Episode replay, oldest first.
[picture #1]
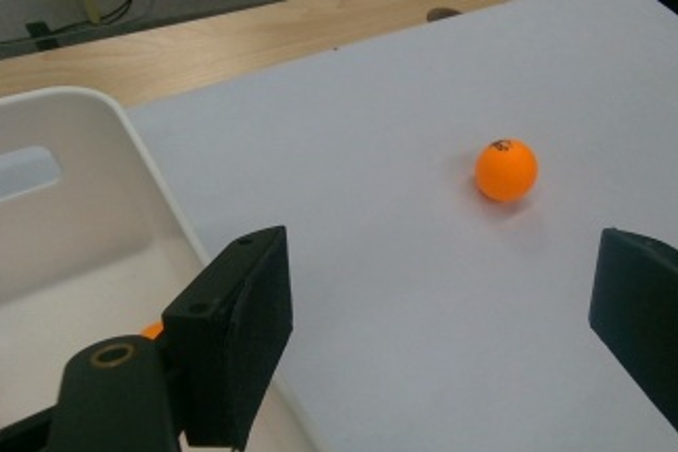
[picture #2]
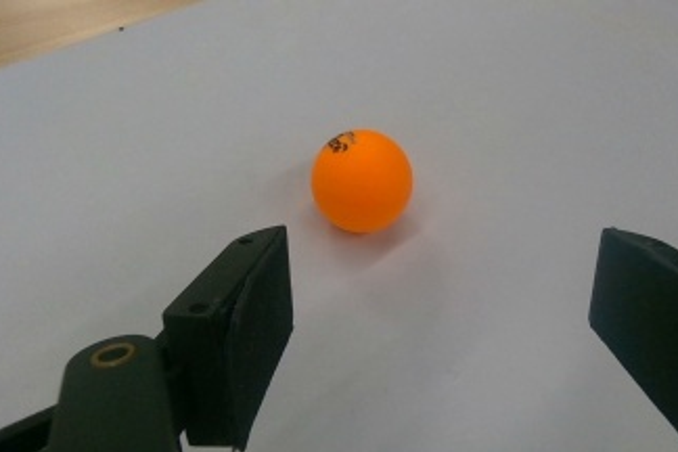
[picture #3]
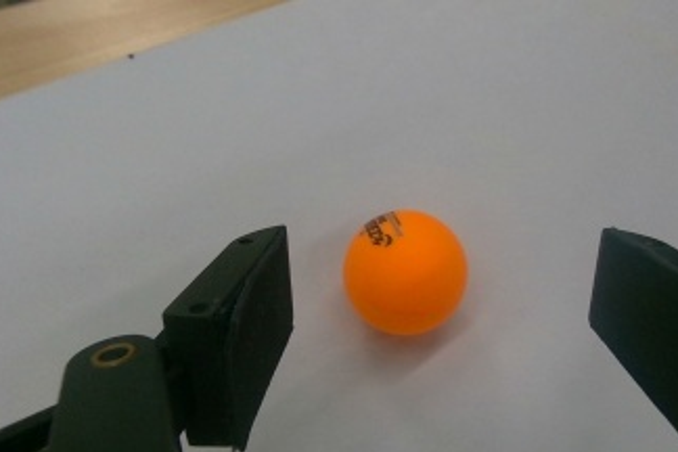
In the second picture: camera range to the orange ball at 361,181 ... 16.6 cm
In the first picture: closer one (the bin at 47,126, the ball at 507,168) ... the bin
